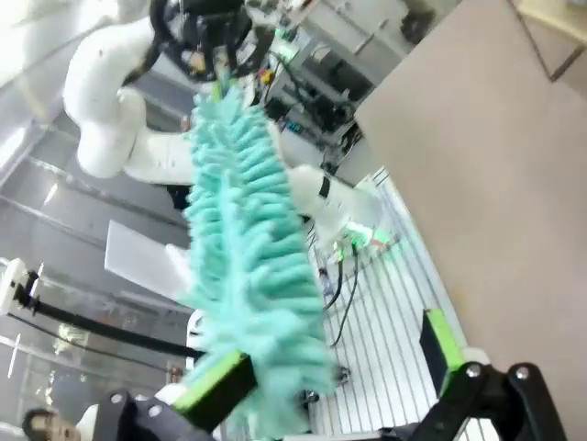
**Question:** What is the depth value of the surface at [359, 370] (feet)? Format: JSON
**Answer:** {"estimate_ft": 2.3}

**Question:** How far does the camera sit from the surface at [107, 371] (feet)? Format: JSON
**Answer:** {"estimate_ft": 7.1}

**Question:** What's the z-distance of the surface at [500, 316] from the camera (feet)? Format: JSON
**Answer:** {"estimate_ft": 1.2}

